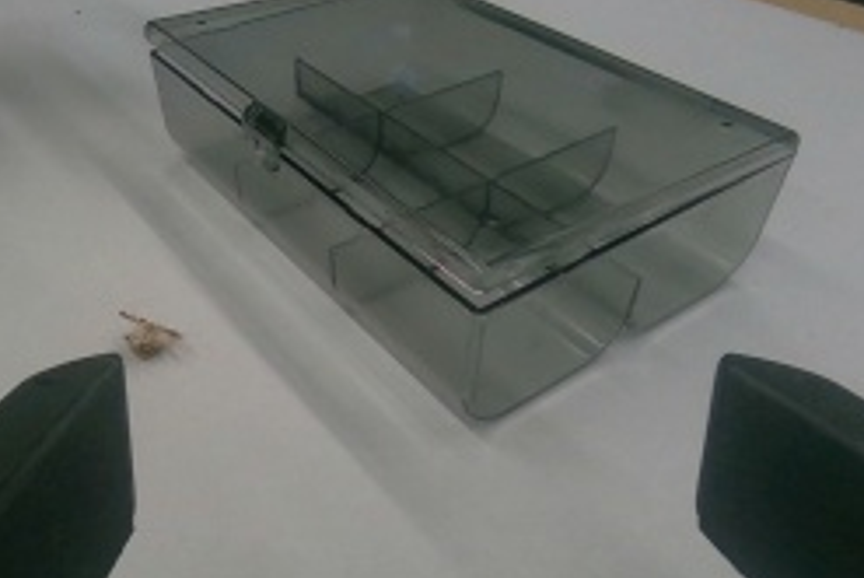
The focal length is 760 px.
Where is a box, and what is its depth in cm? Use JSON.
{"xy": [512, 194], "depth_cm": 23.5}
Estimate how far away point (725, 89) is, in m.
0.346
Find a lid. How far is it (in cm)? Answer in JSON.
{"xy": [585, 145], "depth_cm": 26.0}
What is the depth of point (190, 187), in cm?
29.2
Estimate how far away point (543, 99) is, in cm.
28.6
